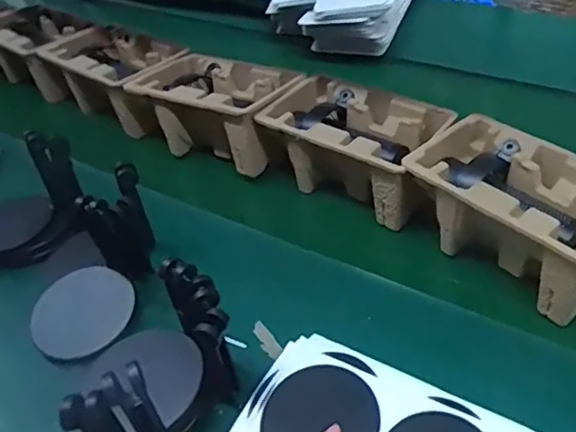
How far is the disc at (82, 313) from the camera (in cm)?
55.2
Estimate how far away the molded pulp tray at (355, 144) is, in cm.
72.3
